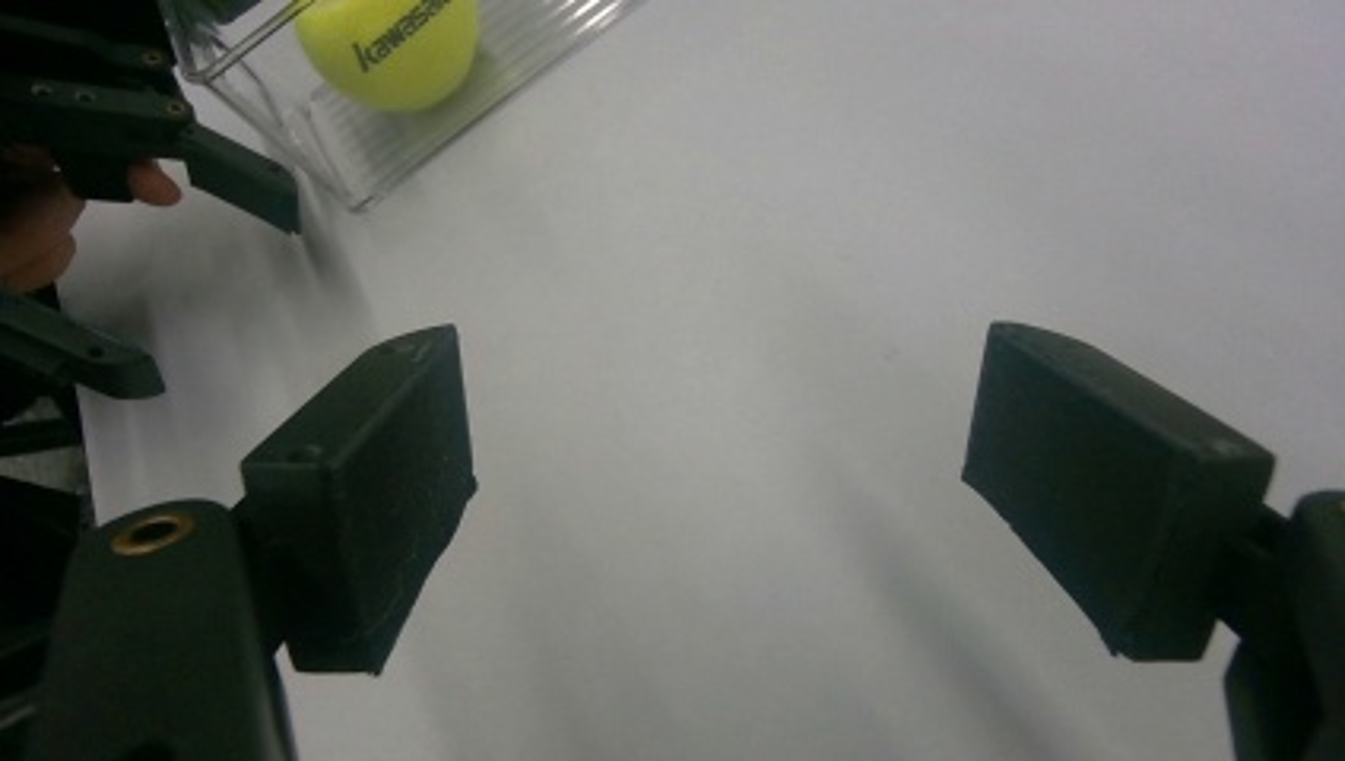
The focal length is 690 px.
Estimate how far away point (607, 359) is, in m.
0.21
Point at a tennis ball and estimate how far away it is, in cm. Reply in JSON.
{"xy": [388, 49], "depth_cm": 24.4}
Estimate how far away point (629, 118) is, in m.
0.25
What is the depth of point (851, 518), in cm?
16.7
